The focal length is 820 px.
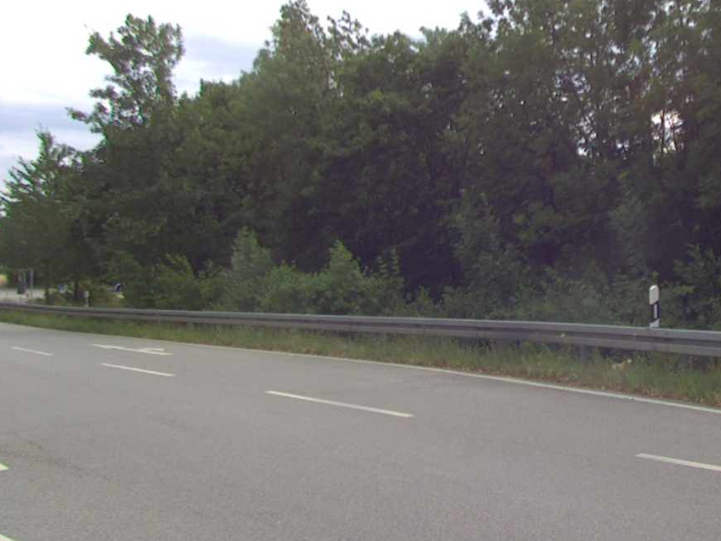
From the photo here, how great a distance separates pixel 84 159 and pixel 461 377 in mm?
19926

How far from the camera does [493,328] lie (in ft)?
44.7

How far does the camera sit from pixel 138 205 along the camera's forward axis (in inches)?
1200

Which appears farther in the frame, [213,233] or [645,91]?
[213,233]

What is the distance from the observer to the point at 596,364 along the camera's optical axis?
11.7m

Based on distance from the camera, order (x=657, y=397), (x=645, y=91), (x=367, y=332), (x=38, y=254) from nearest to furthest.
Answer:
1. (x=657, y=397)
2. (x=367, y=332)
3. (x=645, y=91)
4. (x=38, y=254)

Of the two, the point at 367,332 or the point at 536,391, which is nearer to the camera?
the point at 536,391

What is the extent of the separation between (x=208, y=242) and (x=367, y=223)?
21.5 feet

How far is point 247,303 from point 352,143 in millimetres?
6207

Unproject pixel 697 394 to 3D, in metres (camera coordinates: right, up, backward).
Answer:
(4.00, -1.44, -9.32)

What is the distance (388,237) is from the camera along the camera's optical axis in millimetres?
32554

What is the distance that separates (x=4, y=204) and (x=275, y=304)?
87.6 ft

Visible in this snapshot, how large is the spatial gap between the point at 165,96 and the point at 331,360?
16943mm

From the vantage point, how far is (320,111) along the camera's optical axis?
98.5 ft

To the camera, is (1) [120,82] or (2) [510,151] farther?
(1) [120,82]

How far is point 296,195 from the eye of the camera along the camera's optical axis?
1269 inches

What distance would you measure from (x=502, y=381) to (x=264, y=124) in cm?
2053

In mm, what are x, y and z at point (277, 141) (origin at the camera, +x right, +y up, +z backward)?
(-3191, 4983, -33496)

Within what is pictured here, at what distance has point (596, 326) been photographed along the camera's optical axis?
37.8ft

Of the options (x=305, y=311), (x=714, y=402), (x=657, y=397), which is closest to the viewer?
(x=714, y=402)

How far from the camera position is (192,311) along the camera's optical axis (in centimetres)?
2756

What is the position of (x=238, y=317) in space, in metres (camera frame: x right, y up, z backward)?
(-3.02, -1.17, -21.59)

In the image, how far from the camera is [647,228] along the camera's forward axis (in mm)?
13946
